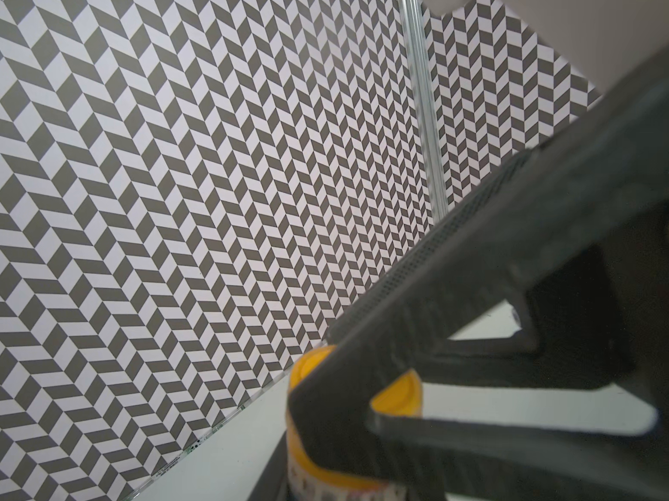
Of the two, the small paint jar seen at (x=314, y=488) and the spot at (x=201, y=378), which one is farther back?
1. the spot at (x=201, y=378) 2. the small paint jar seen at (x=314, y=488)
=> 1
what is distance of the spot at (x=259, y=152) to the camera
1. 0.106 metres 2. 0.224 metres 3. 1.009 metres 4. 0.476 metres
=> 4
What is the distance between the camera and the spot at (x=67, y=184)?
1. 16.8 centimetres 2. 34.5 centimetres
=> 2
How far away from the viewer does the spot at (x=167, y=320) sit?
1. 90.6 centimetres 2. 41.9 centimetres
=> 2
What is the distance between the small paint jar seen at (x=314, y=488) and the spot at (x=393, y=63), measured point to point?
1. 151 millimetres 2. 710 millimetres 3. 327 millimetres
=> 2
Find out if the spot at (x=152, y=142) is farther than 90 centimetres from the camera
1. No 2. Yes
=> 1
